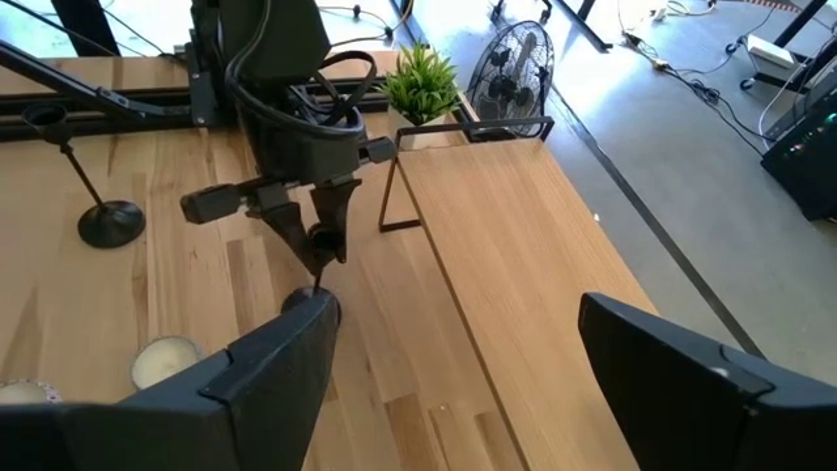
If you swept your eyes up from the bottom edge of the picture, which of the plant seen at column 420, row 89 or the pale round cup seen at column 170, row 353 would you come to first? the pale round cup
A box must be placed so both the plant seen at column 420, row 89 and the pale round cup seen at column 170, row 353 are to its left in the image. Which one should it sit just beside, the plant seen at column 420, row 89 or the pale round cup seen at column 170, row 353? the plant
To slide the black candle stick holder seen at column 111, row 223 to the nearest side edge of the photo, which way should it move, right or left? left
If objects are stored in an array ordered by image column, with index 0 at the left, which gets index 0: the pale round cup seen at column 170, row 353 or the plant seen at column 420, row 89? the pale round cup
